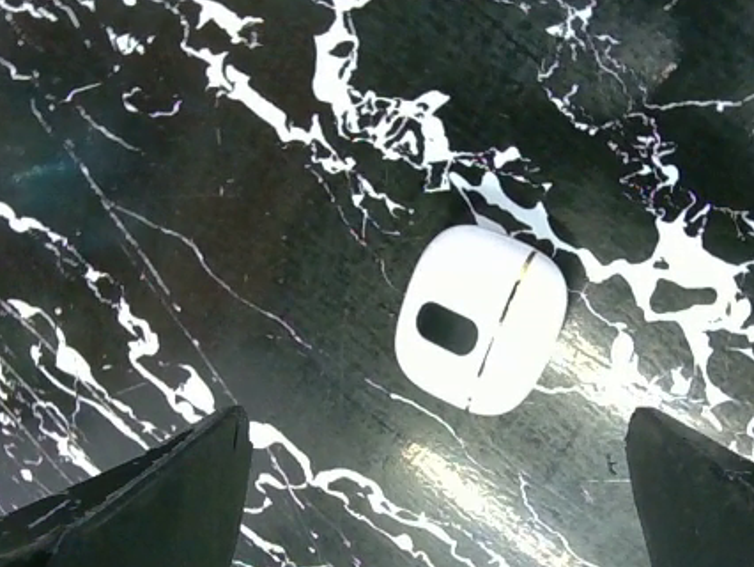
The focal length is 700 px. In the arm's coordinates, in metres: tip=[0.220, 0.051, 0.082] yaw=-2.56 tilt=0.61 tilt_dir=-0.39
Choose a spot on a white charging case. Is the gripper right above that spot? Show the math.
White charging case: pixel (489, 296)
Spot straight below the gripper: (501, 344)
Gap right in the image ≈ -0.005 m
Gap up in the image ≈ 0.013 m
Image right, in the arm's axes = (cos(yaw), sin(yaw)) = (cos(-2.56), sin(-2.56)) = (-0.836, -0.549)
Image up, in the arm's axes = (-sin(yaw), cos(yaw)) = (0.549, -0.836)
Move = gap right * image right + gap up * image up = -0.005 * (-0.836, -0.549) + 0.013 * (0.549, -0.836) = (0.011, -0.008) m
Goal = tip + move = (0.220, 0.051) + (0.011, -0.008) = (0.231, 0.043) m
Distance to move = sqrt(0.011^2 + (-0.008)^2) = 0.014 m
Lined up (within 0.02 m)? 0.014 < 0.02, so yes
